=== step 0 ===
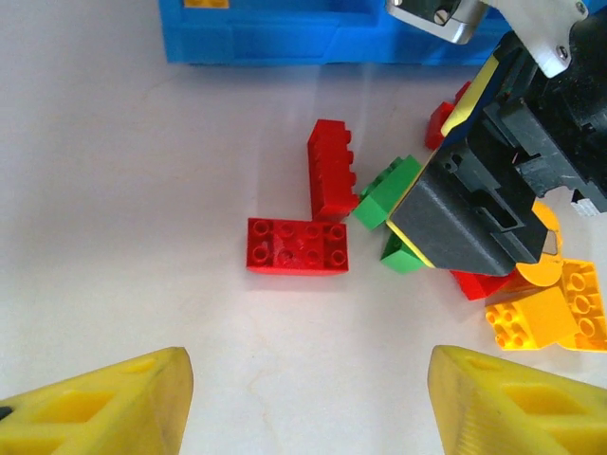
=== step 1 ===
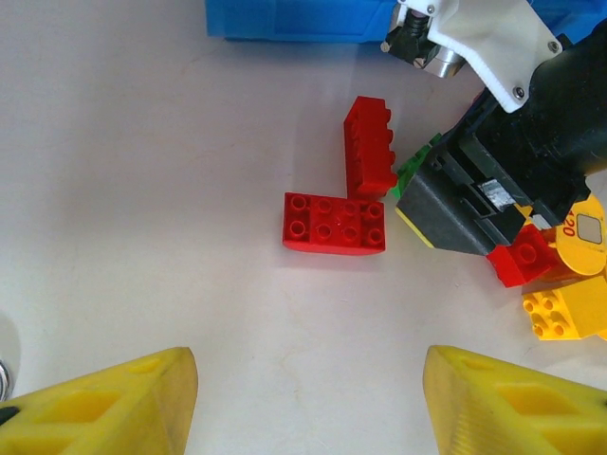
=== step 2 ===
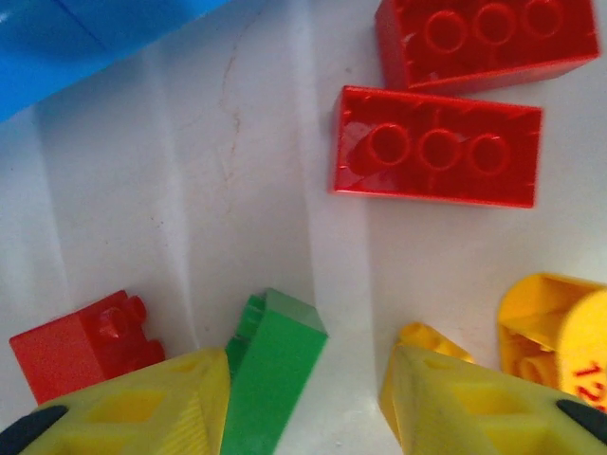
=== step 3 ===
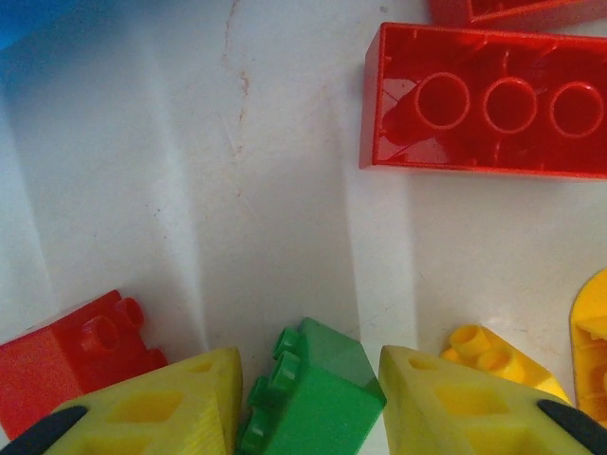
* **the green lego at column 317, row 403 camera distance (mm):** 80
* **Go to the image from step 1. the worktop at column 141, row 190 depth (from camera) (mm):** 226
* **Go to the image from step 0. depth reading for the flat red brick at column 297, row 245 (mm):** 225
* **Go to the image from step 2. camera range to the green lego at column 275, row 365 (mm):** 101
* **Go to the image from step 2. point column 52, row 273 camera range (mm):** 126
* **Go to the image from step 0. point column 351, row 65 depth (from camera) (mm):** 309
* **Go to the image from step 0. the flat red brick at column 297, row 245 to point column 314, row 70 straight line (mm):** 155
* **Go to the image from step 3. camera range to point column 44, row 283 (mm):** 107
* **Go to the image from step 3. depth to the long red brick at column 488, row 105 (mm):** 88
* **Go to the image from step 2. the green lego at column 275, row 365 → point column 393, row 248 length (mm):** 61
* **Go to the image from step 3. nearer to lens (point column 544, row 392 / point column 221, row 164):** point column 544, row 392
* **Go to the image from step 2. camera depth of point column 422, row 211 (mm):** 136
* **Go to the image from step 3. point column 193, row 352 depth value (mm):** 110
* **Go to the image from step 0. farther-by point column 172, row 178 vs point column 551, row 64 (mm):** 111
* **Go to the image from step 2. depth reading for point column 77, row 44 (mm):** 91
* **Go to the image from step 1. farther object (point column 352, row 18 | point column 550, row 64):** point column 352, row 18
